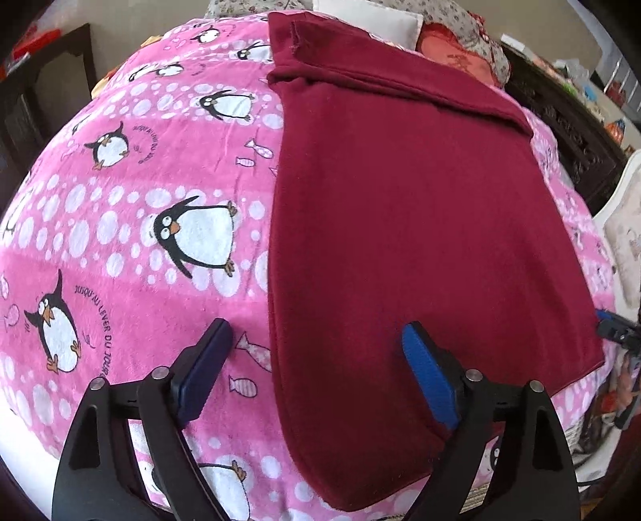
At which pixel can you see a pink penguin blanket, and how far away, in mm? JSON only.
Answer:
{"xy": [132, 224], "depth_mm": 117}

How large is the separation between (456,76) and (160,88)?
0.389m

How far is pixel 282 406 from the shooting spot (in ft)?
0.320

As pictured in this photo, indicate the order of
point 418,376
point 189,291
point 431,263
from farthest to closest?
point 431,263 → point 189,291 → point 418,376

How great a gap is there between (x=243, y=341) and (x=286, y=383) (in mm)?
29

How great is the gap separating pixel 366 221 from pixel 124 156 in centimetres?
18.2

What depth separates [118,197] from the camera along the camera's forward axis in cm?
11.9

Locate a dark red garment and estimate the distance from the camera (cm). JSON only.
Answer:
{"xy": [421, 224], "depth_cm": 15.2}

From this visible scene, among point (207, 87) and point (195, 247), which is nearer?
point (195, 247)

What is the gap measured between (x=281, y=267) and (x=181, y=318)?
0.058 meters

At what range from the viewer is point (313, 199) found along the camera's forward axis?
0.143 meters

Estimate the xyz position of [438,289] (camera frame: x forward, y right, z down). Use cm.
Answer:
(13.7, 7.4, 1.7)

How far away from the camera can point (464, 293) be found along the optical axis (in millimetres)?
139

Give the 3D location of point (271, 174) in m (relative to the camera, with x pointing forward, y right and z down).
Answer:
(0.157, -0.031, -0.059)

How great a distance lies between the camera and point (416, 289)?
13.5cm

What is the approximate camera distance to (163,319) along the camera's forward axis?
10.5 centimetres

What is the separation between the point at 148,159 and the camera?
13.6 cm

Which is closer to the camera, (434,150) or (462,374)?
(462,374)

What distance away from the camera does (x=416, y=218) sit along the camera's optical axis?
15.3 centimetres
